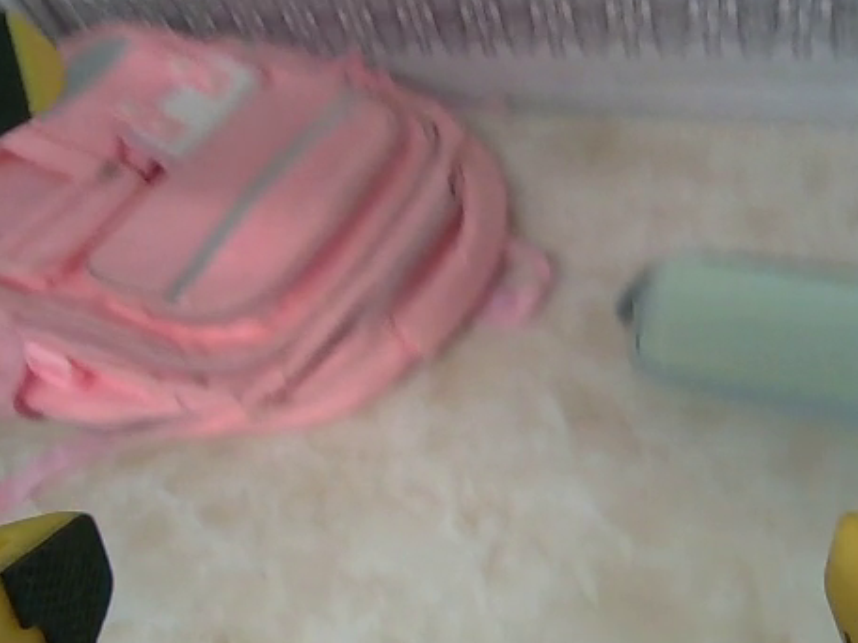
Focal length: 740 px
Distance from the jaw tips to the pale-green case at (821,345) along the approach axis, in cm?
=> Something like 27.5 cm.
Is the pale-green case found on the right side of the jaws from the camera's view? Reply YES or NO.
=> YES
